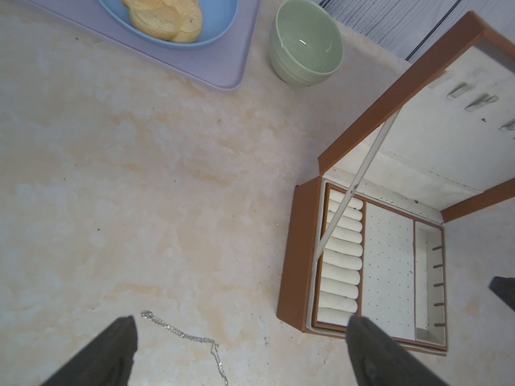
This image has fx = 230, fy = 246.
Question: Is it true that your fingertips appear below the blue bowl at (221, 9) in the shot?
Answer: Yes.

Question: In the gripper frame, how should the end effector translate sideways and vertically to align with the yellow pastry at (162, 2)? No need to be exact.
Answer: You'd move 9 cm left and 16 cm up.

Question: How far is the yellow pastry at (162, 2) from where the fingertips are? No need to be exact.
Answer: Close to 34 cm.

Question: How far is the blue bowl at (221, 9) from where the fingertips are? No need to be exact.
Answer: Close to 39 cm.

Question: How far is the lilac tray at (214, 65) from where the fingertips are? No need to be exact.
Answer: Close to 32 cm.

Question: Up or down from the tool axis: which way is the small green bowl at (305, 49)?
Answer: It's up in the gripper's frame.

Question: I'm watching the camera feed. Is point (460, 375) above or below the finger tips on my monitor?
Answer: Point (460, 375) appears below the finger tips in the image.

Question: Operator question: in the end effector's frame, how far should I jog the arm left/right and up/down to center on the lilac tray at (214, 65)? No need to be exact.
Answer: The gripper should go 3 cm left and 9 cm up.

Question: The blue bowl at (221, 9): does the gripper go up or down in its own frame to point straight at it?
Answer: To aim directly at the blue bowl at (221, 9), the end effector must shift, in its own frame, up.

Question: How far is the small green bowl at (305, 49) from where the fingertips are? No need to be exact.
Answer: Close to 39 cm.

